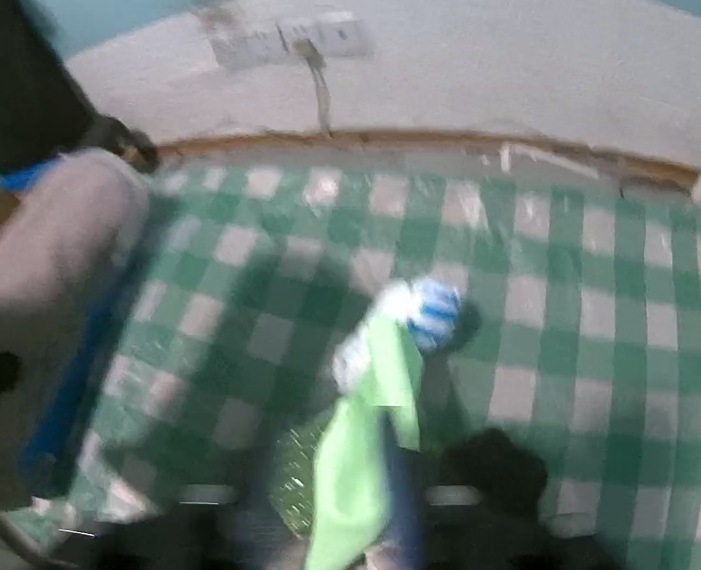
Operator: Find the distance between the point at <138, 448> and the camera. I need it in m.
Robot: About 0.254m
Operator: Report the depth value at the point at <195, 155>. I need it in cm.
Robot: About 106.4cm
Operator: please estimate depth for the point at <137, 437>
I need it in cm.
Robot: About 25.8cm
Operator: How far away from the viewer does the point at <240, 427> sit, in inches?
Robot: About 10.4in
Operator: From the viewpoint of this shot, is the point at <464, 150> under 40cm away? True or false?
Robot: False
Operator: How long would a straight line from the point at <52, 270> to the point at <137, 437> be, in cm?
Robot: About 17.5cm
